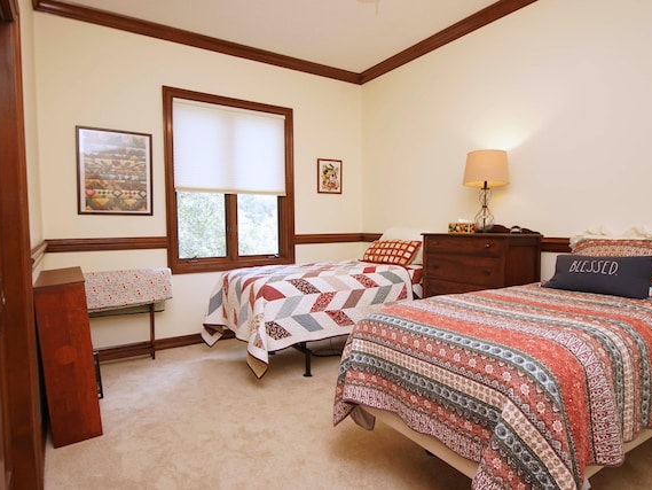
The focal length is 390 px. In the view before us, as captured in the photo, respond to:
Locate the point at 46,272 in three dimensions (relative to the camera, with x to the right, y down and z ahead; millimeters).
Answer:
(-1798, 177, 2583)

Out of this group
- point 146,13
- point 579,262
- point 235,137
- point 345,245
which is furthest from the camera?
point 345,245

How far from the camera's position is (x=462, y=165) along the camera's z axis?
11.9ft

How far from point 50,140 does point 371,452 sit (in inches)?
131

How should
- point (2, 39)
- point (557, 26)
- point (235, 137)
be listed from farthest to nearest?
point (235, 137) → point (557, 26) → point (2, 39)

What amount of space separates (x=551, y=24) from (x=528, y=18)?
22 cm

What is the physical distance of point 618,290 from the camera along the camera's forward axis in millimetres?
1970

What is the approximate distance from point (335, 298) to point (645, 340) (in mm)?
1970

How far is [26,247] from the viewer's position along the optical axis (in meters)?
1.67

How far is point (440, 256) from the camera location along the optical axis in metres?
3.08

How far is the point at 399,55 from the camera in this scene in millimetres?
4157

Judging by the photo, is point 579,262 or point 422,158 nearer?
point 579,262

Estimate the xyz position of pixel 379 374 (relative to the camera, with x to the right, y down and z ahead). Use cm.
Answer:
(23, 55, 165)

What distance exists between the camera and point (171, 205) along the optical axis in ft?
12.1

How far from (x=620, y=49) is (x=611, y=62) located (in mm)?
81

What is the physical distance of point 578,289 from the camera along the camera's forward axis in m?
2.15

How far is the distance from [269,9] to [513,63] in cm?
205

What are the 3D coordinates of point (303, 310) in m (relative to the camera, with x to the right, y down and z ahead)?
(-0.17, 0.48, 2.90)

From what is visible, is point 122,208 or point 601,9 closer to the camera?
point 601,9

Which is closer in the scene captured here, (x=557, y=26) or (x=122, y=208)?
(x=557, y=26)

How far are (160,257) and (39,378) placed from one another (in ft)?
5.39

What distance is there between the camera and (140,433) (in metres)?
2.18

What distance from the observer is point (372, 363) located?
1687 mm
